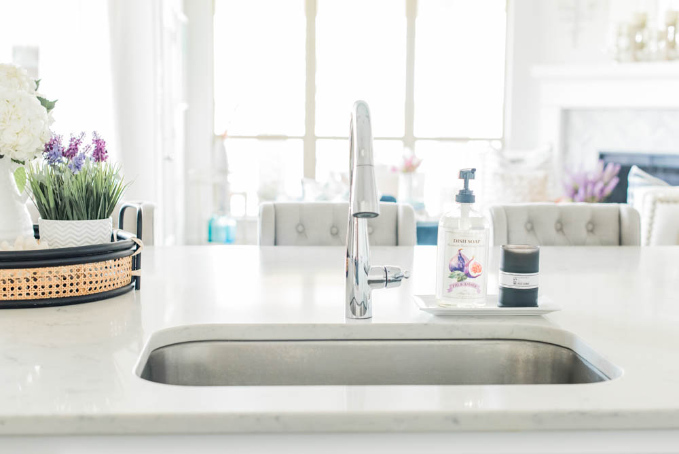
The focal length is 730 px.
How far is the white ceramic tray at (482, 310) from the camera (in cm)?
114.3
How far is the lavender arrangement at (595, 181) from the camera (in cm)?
421.9
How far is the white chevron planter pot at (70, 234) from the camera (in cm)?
125.7
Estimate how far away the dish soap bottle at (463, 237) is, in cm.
113.2
